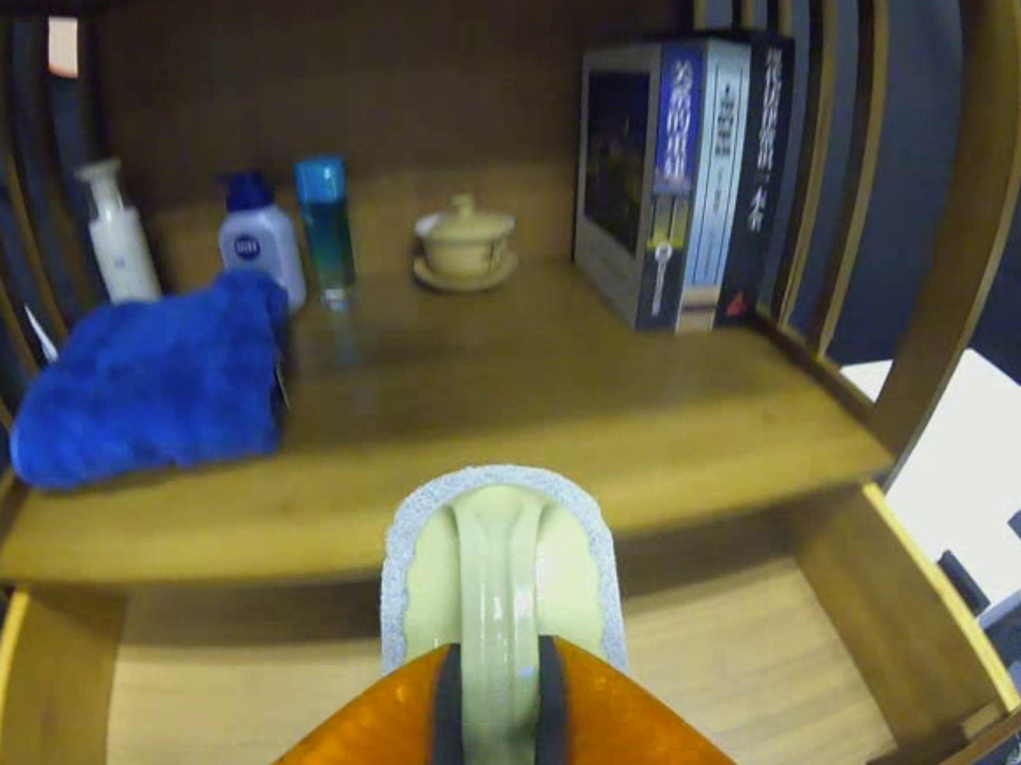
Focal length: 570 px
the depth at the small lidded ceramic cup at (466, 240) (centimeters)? 42.4 cm.
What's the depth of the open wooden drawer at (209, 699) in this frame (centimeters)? 26.5 cm.
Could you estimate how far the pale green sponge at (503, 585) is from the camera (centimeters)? 13.8 cm.
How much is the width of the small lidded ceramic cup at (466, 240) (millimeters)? 82 mm.
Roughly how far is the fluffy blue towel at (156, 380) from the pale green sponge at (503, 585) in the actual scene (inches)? 9.4 in.
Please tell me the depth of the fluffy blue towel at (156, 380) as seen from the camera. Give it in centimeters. 26.7 cm.
